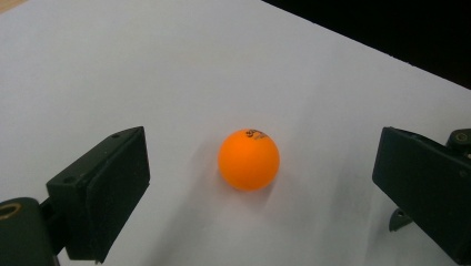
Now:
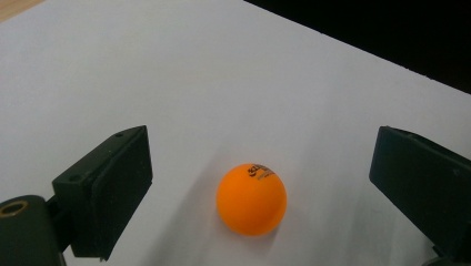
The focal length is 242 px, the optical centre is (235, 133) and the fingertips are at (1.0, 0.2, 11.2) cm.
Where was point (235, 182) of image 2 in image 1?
[235, 144]
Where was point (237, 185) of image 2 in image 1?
[236, 146]
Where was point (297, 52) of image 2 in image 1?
[291, 40]
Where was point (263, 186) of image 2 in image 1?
[259, 146]
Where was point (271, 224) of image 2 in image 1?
[266, 179]
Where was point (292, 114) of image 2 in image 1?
[286, 93]
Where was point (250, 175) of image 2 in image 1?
[248, 136]
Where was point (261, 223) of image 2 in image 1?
[257, 179]
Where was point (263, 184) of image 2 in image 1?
[259, 144]
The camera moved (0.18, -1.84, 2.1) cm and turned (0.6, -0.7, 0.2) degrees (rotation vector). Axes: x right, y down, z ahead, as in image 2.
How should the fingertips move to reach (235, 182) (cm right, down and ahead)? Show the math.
Match in image 1: (235, 144)
Lens distortion: small
Corrected for the turn = (235, 144) rotated by (-0.6, 0.7, -0.2) degrees = (238, 147)
Parallax in y = 147 - 182 = -35 px
Pixels from centre = 147 - 133 = 14 px
Depth = (focal length × move down - pixels from centre × move ahead) / parallax = (242 × (-1.84) - 14 × 2.1) / (-35) = (-445.28 - 29.4) / (-35) = -474.68 / (-35) = 13.6 cm
Right of the camera = (x - centre x) × depth / focal length = (235 - 235) × 13.6 / 242 = 0.0 cm
Down from the camera = (y - centre y) × depth / focal length = (182 - 133) × 13.6 / 242 = 2.8 cm
Offset = (right, down, depth) - fingertips = (0.0, 2.8, 13.6) - (1.0, 0.2, 11.2) = (-1.0, 2.6, 2.4) cm
Between the fingers? no
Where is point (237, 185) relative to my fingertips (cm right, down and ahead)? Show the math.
Match in image 1: (236, 146)
Lens distortion: small
Corrected for the turn = (236, 146) rotated by (-0.6, 0.7, -0.2) degrees = (239, 149)
Parallax in y = 149 - 185 = -36 px
Pixels from centre = 149 - 133 = 16 px
Depth = (focal length × move down - pixels from centre × move ahead) / parallax = (242 × (-1.84) - 16 × 2.1) / (-36) = (-445.28 - 33.6) / (-36) = -478.88 / (-36) = 13.3 cm
Right of the camera = (x - centre x) × depth / focal length = (237 - 235) × 13.3 / 242 = 0.1 cm
Down from the camera = (y - centre y) × depth / focal length = (185 - 133) × 13.3 / 242 = 2.9 cm
Offset = (right, down, depth) - fingertips = (0.1, 2.9, 13.3) - (1.0, 0.2, 11.2) = (-0.9, 2.7, 2.1) cm
Between the fingers? no
